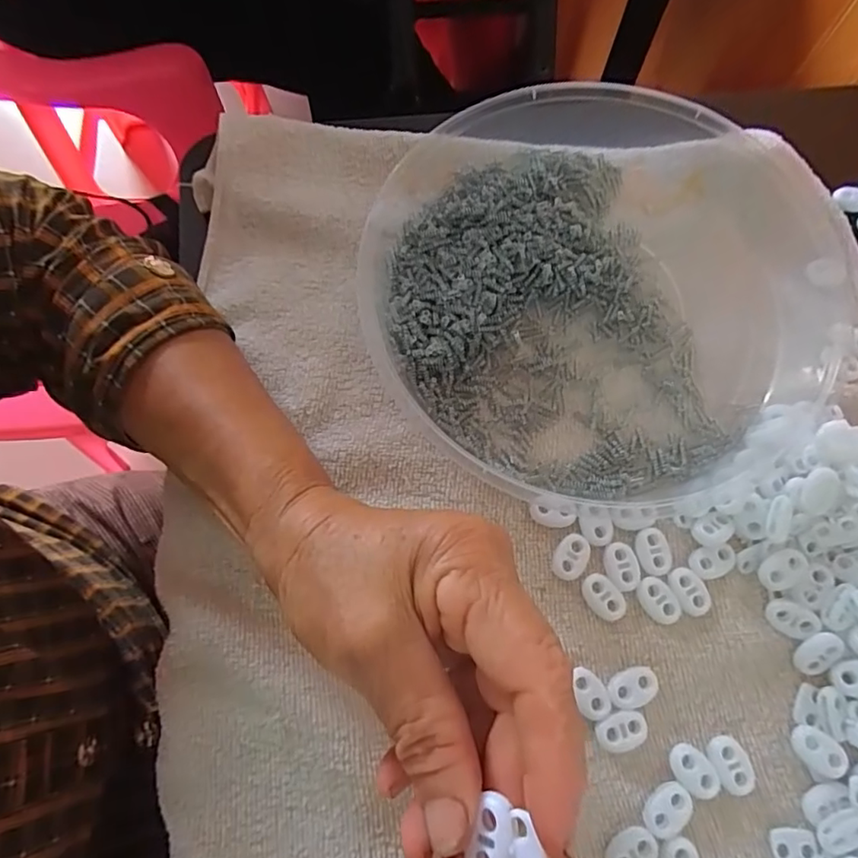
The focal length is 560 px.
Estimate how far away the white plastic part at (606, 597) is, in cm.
25.8
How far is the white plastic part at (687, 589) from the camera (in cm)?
25.8
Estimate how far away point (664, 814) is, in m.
0.230
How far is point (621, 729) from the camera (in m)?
0.238
